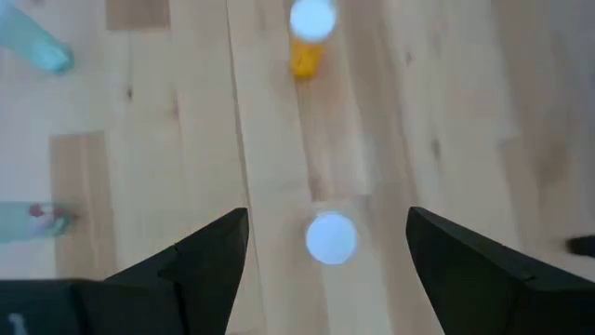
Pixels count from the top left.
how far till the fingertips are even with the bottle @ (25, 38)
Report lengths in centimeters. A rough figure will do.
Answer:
approx. 10 centimeters
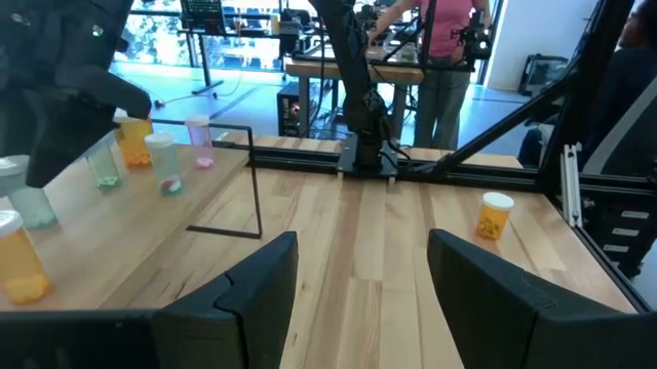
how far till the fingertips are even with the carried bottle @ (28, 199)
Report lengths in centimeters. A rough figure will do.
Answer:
approx. 16 centimeters
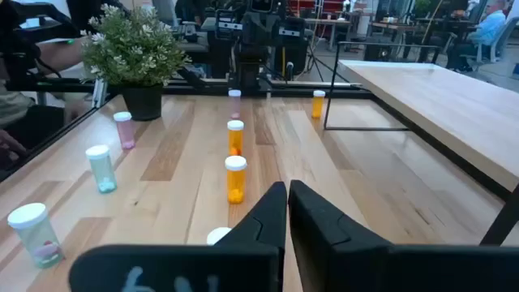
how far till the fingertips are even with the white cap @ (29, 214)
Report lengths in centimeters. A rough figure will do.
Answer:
approx. 10 centimeters
